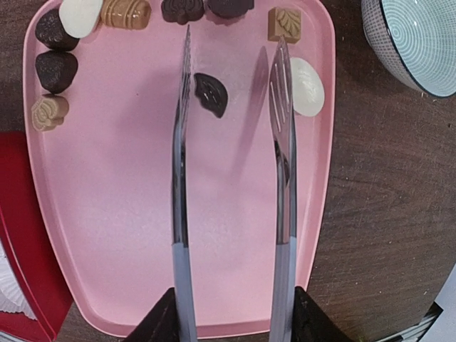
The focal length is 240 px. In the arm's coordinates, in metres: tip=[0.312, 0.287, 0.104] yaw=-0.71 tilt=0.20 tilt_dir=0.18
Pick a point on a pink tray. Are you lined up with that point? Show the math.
Pink tray: at (102, 167)
Going straight down, the gripper lands at: (219, 213)
Offset right in the image ≈ -0.083 m
Offset up in the image ≈ 0.040 m
Image right, in the arm's axes = (cos(yaw), sin(yaw)) = (cos(-0.71), sin(-0.71)) = (0.758, -0.652)
Image up, in the arm's axes = (-sin(yaw), cos(yaw)) = (0.652, 0.758)
Move = offset right × image right + offset up × image up = -0.083 × (0.758, -0.652) + 0.040 × (0.652, 0.758) = (-0.037, 0.084) m
Goal = tip + move = (0.312, 0.287) + (-0.037, 0.084) = (0.275, 0.371) m
Length of the move = √((-0.037)² + 0.084²) = 0.092 m
Lined up (within 0.02 m)? 0.092 ≥ 0.02, so no
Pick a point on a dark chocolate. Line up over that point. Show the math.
Dark chocolate: at (211, 92)
Going straight down, the gripper lands at: (219, 213)
Offset right in the image ≈ -0.003 m
Offset up in the image ≈ 0.087 m
Image right, in the arm's axes = (cos(yaw), sin(yaw)) = (cos(-0.71), sin(-0.71)) = (0.758, -0.652)
Image up, in the arm's axes = (-sin(yaw), cos(yaw)) = (0.652, 0.758)
Move = offset right × image right + offset up × image up = -0.003 × (0.758, -0.652) + 0.087 × (0.652, 0.758) = (0.054, 0.068) m
Goal = tip + move = (0.312, 0.287) + (0.054, 0.068) = (0.366, 0.355) m
Length of the move = √(0.054² + 0.068²) = 0.087 m
Lined up before moving (within 0.02 m)? 0.087 ≥ 0.02, so no
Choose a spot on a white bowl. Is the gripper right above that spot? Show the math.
White bowl: at (410, 35)
Going straight down, the gripper lands at: (219, 213)
Offset right in the image ≈ 0.166 m
Offset up in the image ≈ 0.148 m
Image right, in the arm's axes = (cos(yaw), sin(yaw)) = (cos(-0.71), sin(-0.71)) = (0.758, -0.652)
Image up, in the arm's axes = (-sin(yaw), cos(yaw)) = (0.652, 0.758)
Move = offset right × image right + offset up × image up = 0.166 × (0.758, -0.652) + 0.148 × (0.652, 0.758) = (0.222, 0.004) m
Goal = tip + move = (0.312, 0.287) + (0.222, 0.004) = (0.534, 0.291) m
Length of the move = √(0.222² + 0.004²) = 0.222 m
Lined up (within 0.02 m)? 0.222 ≥ 0.02, so no
